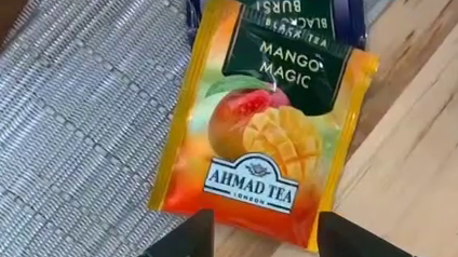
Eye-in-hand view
Suppose you drive the end effector forward by 60 mm. Would you still come up short of the orange-and-dark tea sachet near column 275, row 80? Yes or no?
No
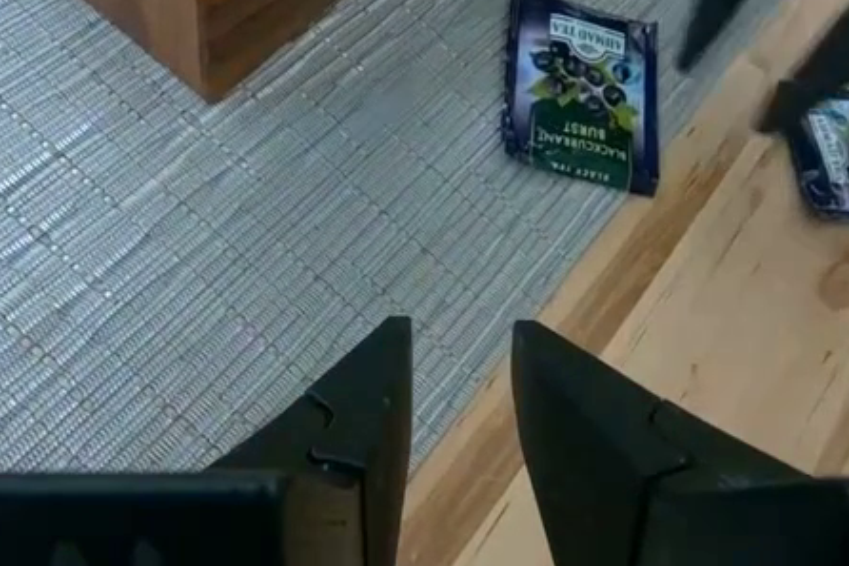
Suppose you drive the end effector forward by 41 mm. Would you still come up short of the wooden tray near column 212, row 0? Yes or no?
Yes
